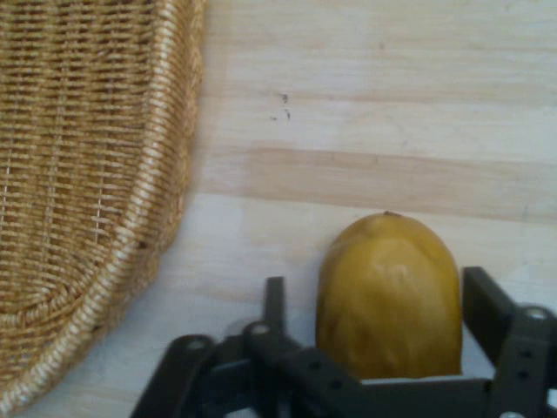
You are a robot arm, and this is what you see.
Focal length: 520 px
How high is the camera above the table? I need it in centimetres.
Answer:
roughly 23.1 cm
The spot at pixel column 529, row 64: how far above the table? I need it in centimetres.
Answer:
roughly 0.0 cm
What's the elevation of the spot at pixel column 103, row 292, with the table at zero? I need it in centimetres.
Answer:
roughly 7.5 cm
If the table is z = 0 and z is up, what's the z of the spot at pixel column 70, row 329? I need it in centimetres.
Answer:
roughly 7.5 cm
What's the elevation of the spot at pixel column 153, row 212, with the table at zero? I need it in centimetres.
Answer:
roughly 6.0 cm
